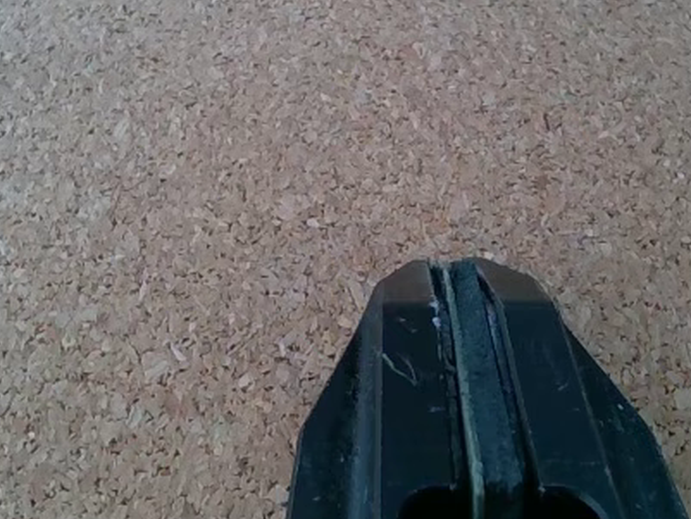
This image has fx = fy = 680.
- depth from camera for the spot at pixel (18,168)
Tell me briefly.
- Estimated at 5.2 in.
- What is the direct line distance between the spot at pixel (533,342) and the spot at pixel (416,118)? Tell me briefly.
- 2.7 in
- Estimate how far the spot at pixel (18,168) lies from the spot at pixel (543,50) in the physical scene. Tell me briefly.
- Approximately 4.2 in.
